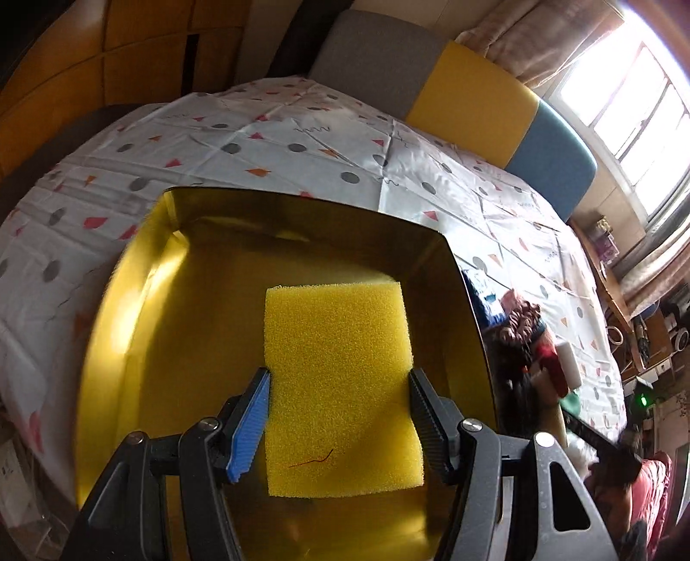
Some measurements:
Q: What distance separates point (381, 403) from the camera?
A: 111 millimeters.
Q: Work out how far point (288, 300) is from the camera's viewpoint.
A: 133 millimeters.
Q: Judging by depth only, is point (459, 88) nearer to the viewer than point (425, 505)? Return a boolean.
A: False
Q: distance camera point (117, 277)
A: 136 millimeters.
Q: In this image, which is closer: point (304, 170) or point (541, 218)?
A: Point (304, 170).
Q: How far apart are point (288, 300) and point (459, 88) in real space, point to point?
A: 925 millimeters.
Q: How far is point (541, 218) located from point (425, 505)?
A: 724 millimeters.
